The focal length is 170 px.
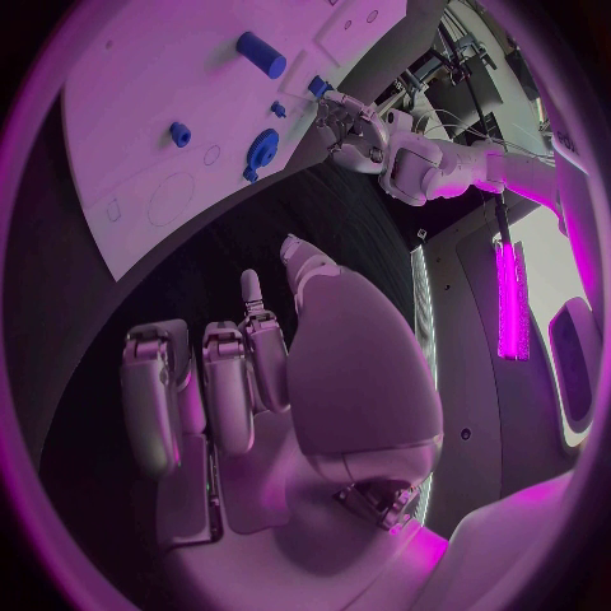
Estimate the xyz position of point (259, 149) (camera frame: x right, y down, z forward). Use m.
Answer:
(-0.066, -0.199, 0.227)

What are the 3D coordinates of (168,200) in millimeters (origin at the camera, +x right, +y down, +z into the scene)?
(-155, -98, 152)

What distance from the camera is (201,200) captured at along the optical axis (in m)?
0.211

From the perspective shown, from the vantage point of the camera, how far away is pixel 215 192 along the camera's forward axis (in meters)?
0.229

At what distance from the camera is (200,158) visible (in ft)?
0.507

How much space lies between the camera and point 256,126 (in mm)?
195

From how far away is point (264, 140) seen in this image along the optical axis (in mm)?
220

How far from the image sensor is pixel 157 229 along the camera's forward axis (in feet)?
0.532

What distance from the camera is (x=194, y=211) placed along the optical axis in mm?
212

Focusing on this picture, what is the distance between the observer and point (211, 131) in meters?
0.139

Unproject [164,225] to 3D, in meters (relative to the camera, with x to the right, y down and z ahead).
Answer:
(-0.175, -0.082, 0.172)

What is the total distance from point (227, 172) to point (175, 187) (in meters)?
0.094

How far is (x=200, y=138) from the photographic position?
0.132 meters
